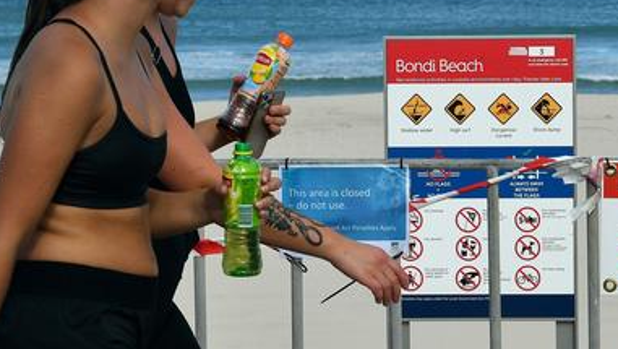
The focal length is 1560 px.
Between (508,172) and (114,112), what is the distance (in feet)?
8.71

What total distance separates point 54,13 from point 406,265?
2.64 meters

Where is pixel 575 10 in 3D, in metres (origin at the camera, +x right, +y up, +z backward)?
(7.58, 4.67, -44.26)

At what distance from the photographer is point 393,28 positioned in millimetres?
39598

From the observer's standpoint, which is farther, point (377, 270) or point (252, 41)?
point (252, 41)

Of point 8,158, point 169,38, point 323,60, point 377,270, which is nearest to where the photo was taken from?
point 8,158

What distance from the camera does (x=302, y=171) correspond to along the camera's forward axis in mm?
4762

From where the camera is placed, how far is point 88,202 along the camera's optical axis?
9.11 feet

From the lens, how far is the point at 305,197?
4.79 m

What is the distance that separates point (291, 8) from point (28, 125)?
41.5 meters

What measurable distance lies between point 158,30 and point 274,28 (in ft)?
113

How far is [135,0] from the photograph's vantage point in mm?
2841

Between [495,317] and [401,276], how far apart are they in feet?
6.30

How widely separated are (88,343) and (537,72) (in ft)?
9.68

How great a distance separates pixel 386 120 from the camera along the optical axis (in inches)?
212

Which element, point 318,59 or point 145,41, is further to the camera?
point 318,59

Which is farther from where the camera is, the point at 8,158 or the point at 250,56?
the point at 250,56

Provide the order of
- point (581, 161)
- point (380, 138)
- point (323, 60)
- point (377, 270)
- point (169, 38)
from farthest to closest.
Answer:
point (323, 60)
point (380, 138)
point (581, 161)
point (169, 38)
point (377, 270)

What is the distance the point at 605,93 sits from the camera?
78.5 ft

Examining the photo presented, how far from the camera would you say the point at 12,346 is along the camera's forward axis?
2.75 metres

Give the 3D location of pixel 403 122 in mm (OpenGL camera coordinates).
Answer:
(329, 181, -5458)

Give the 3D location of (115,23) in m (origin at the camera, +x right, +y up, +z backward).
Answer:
(-0.35, 0.27, -2.83)

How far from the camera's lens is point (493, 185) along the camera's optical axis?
197 inches
